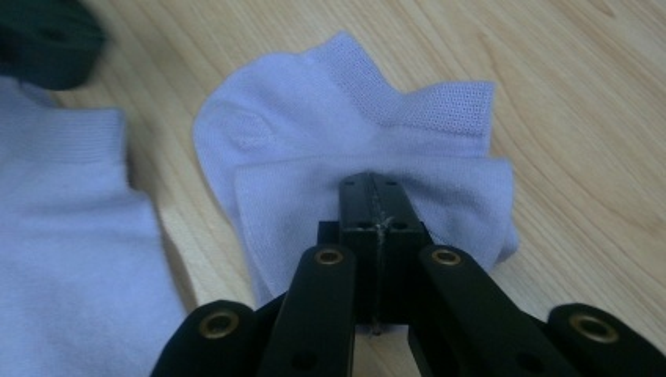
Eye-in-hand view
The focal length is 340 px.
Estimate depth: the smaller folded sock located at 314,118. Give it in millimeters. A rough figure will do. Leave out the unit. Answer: 106
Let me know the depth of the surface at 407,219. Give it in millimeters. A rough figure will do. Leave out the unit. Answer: 74
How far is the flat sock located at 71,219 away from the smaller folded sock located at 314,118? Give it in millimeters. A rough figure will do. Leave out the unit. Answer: 82
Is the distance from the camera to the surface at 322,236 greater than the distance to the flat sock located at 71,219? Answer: no
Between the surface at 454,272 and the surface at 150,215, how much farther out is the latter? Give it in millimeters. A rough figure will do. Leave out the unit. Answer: 45
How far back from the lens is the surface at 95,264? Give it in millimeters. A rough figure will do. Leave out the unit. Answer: 102
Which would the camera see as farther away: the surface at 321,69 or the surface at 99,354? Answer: surface at 321,69
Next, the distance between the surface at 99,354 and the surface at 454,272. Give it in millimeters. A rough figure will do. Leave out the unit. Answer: 95
